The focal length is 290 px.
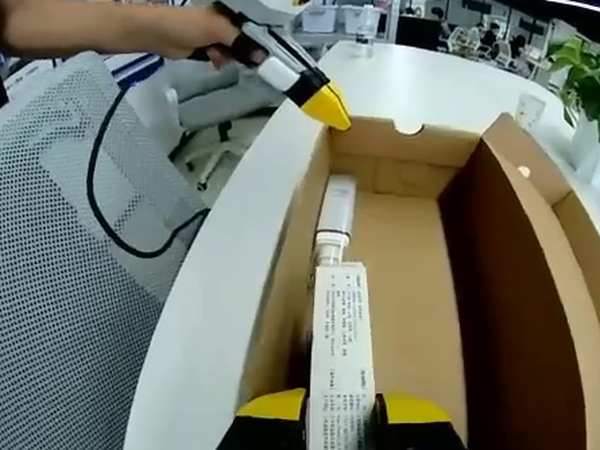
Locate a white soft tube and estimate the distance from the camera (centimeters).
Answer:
(337,205), 24.8 centimeters

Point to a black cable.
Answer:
(92, 165)

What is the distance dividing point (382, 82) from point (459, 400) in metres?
0.68

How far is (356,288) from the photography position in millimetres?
139

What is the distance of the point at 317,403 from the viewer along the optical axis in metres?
0.09

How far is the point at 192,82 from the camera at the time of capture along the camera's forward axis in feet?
4.97

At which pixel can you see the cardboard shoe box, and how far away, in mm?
[398,276], 226 mm

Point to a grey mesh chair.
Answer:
(34, 317)

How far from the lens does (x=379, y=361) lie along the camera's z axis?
0.18 m

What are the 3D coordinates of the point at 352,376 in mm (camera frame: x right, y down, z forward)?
(20, 61, 102)

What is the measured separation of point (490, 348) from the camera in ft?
0.51

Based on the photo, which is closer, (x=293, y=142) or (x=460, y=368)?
(x=460, y=368)

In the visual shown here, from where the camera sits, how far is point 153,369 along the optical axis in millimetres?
182

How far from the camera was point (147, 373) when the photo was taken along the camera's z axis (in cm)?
17.9

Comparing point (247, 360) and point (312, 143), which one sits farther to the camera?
point (312, 143)

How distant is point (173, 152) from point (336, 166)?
1.90m

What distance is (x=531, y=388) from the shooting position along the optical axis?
0.10 m

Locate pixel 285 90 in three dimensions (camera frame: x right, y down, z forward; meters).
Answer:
(-0.016, -0.113, 0.221)

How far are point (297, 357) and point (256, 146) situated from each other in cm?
31.0

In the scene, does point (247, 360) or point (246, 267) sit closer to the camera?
point (247, 360)

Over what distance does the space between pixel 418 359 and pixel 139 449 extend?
22.2cm
